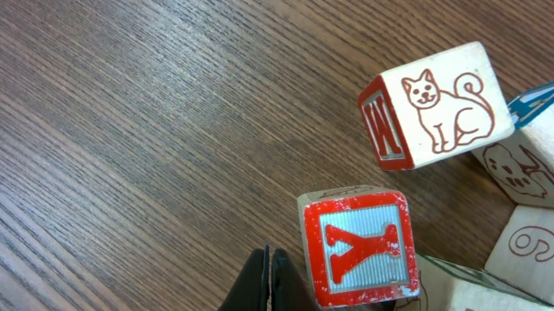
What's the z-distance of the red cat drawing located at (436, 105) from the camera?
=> approximately 8.4 centimeters
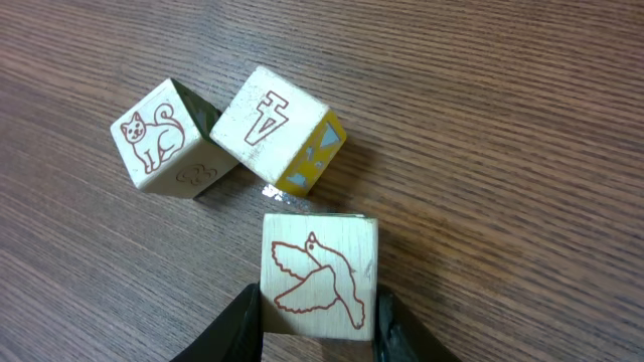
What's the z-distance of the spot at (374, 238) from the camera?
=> approximately 8.1 centimeters
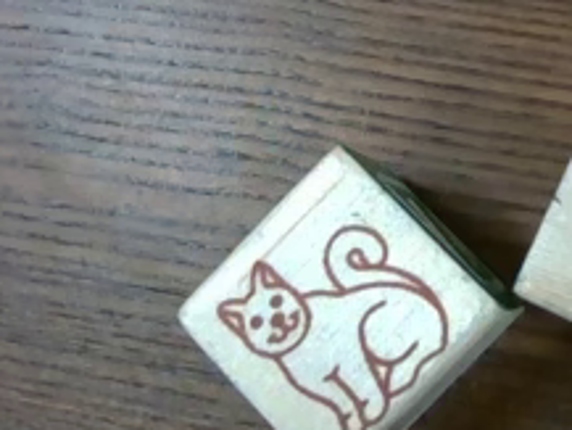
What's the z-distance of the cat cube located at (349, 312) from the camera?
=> approximately 10.5 centimeters
